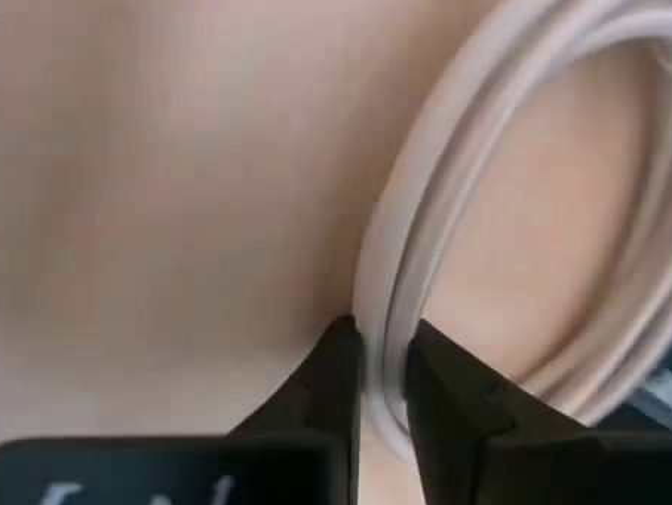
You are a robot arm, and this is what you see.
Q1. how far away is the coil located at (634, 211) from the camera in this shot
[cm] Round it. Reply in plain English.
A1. The coil located at (634, 211) sits about 13 cm away.

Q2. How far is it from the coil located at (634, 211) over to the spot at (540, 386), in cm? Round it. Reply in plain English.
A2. Somewhere around 6 cm.

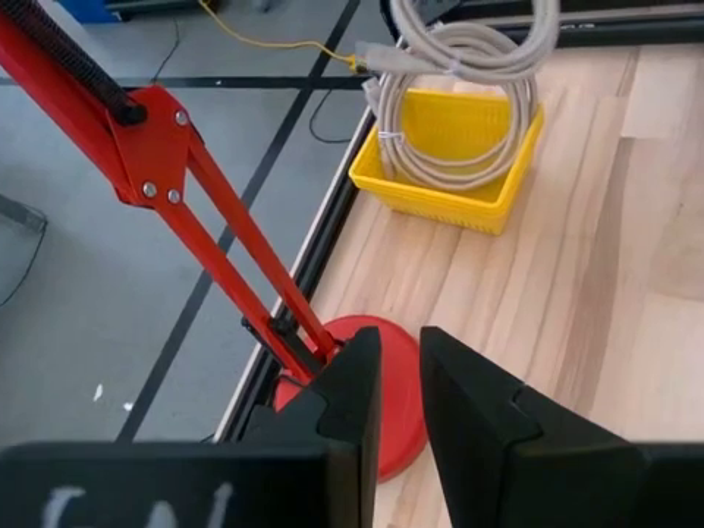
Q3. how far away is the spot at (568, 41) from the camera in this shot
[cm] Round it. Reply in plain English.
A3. The spot at (568, 41) sits about 51 cm away.

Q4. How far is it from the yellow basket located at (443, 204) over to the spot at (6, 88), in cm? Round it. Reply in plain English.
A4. Somewhere around 401 cm.

